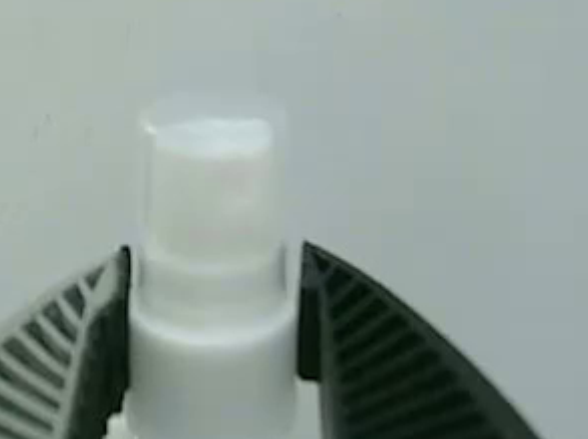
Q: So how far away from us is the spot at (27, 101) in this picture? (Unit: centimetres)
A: around 47.6 cm
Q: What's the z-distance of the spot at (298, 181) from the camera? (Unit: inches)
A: around 21.4 in
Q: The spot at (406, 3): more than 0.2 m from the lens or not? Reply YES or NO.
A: YES
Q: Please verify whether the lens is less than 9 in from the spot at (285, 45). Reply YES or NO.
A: NO
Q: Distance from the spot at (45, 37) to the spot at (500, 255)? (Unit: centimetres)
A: around 31.7 cm
